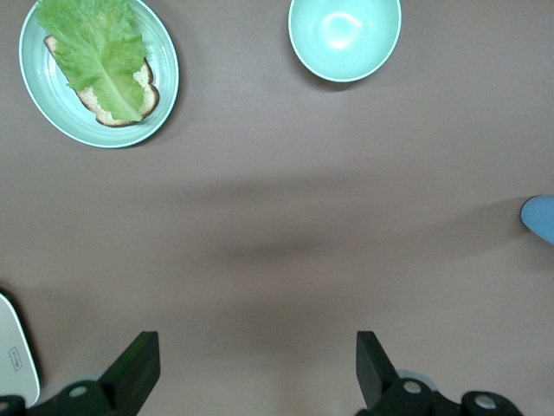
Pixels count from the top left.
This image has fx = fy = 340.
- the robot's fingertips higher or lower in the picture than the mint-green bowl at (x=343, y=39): Lower.
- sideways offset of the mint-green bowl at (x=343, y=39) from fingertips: Right 0.094 metres.
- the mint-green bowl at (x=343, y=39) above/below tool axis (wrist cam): Up 0.264 metres.
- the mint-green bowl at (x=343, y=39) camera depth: 0.440 metres.
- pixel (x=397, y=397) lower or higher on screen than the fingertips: Lower.
